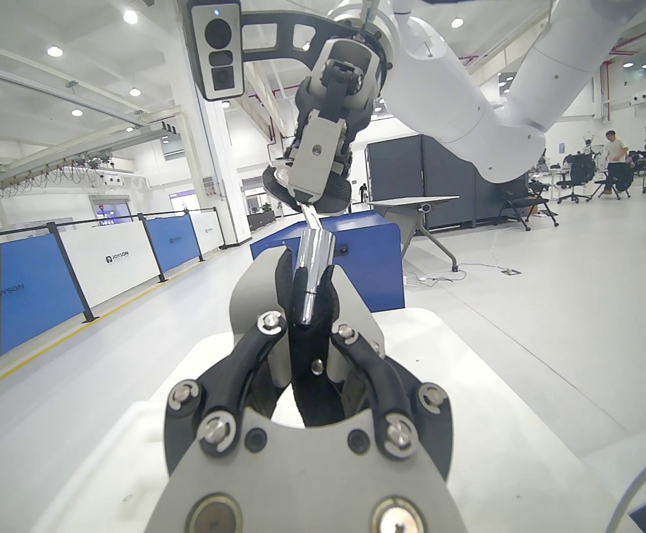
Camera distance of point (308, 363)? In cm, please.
11.0 cm

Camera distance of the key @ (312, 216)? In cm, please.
14.8 cm

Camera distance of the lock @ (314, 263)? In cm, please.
12.2 cm

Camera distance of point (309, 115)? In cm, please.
14.7 cm

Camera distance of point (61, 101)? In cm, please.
391.2 cm

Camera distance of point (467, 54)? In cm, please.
530.2 cm

